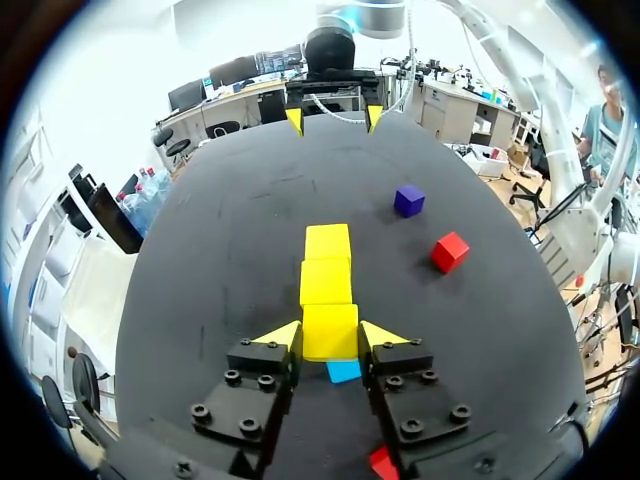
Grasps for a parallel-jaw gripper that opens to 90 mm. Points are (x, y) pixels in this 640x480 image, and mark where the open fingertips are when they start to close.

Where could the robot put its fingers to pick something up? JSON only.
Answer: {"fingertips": [[423, 237], [458, 287]]}

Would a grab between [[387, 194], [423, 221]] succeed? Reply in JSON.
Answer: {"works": true}

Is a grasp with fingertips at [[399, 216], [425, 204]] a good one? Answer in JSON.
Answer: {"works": true}

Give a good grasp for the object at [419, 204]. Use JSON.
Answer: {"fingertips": [[381, 202], [432, 206]]}

